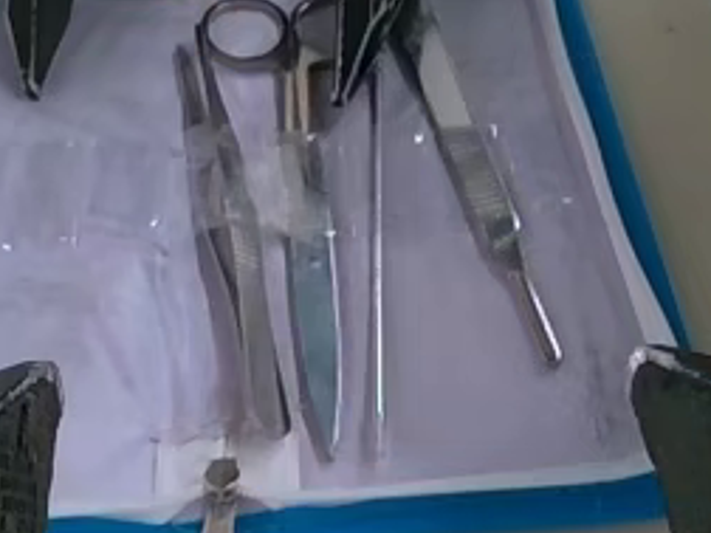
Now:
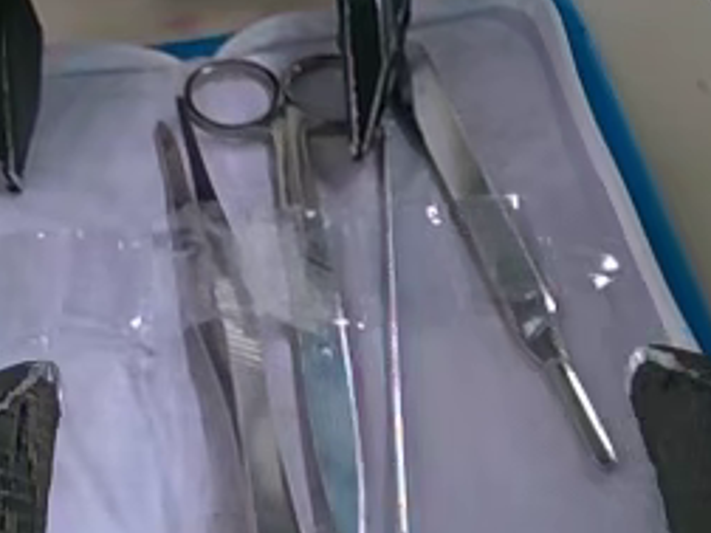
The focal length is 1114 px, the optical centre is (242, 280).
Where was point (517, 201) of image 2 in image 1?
[496, 130]
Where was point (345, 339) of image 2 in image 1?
[333, 250]
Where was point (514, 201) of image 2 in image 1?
[494, 130]
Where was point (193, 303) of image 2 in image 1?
[203, 210]
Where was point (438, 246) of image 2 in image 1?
[422, 167]
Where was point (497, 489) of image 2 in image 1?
[460, 377]
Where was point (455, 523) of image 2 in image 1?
[422, 404]
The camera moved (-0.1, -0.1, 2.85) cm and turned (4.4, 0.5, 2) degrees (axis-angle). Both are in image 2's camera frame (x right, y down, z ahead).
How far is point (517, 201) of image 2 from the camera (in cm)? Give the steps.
Same point in image 1: (496, 130)
Lens distortion: small
With the camera's turn undone = (496, 130) rotated by (-4.4, -0.5, -2) degrees = (480, 208)
Parallax in x = 480 − 517 = -37 px
Pixels from centre = 480 − 242 = 238 px
Depth = (focal length × move right − pixels from centre × move ahead) / parallax = (1114 × (-0.1) − 238 × 2.85) / (-37) = (-111.4 − 678.3) / (-37) = -789.7 / (-37) = 21.3 cm
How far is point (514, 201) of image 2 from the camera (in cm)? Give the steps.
Same point in image 1: (494, 130)
Lens distortion: small
With the camera's turn undone = (494, 130) rotated by (-4.4, -0.5, -2) degrees = (478, 208)
Parallax in x = 478 − 514 = -36 px
Pixels from centre = 478 − 242 = 236 px
Depth = (focal length × move right − pixels from centre × move ahead) / parallax = (1114 × (-0.1) − 236 × 2.85) / (-36) = (-111.4 − 672.6) / (-36) = -784 / (-36) = 21.8 cm
